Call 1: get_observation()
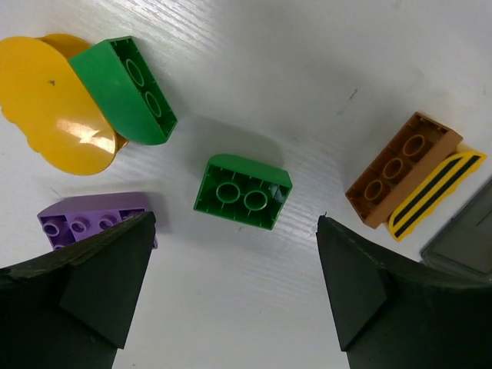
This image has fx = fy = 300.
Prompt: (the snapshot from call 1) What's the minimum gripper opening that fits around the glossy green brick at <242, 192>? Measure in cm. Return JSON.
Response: {"result_cm": 4.7}

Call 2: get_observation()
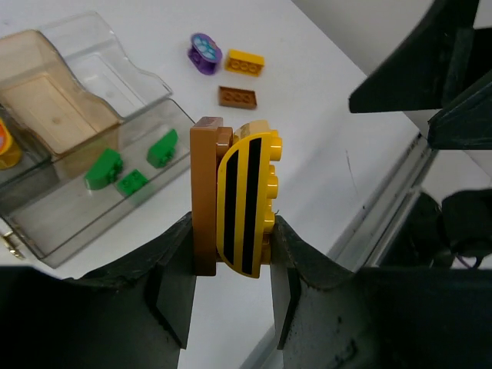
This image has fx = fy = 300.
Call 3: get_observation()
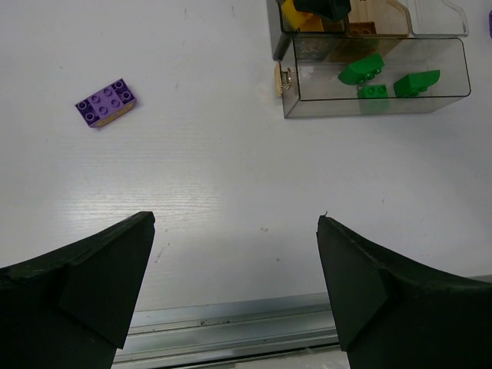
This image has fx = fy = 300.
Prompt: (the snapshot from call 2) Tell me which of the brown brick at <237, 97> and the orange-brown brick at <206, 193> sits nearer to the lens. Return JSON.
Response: {"result": "orange-brown brick"}

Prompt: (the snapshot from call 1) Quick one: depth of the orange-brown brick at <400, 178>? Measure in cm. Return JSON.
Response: {"result_cm": 16.3}

